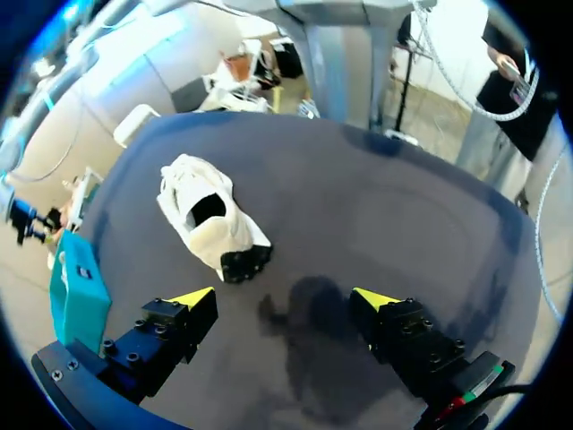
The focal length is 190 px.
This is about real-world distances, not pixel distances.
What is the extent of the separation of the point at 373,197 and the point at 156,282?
42.8 cm

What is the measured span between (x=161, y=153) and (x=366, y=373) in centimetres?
73.3

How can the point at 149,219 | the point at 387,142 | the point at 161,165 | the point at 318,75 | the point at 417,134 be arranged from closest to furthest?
the point at 387,142, the point at 149,219, the point at 161,165, the point at 318,75, the point at 417,134

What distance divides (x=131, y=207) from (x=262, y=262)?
1.494ft

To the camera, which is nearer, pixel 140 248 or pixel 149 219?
pixel 140 248

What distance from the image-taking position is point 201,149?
1.431 feet

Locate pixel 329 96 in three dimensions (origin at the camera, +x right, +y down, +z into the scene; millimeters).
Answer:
(168, -457, 582)

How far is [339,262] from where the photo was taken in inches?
9.86

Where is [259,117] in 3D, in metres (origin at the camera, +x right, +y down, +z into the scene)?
(-0.066, -0.264, 0.439)

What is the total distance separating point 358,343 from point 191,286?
0.273 metres

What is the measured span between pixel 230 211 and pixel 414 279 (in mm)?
262

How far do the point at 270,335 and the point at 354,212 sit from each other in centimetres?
21.7

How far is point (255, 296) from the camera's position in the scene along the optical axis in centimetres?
25.3

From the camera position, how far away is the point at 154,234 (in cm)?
35.1

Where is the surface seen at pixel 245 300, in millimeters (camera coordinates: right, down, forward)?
(-56, 117, 253)

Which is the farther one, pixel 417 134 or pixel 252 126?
pixel 417 134

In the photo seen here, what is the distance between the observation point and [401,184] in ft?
0.915

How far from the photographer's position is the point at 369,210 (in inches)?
10.76

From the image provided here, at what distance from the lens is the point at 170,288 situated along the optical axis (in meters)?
0.285

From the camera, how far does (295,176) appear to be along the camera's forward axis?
32.9 centimetres

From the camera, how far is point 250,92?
79.07 inches

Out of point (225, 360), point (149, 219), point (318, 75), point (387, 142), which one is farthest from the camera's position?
point (318, 75)

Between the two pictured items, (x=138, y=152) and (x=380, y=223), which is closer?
(x=380, y=223)
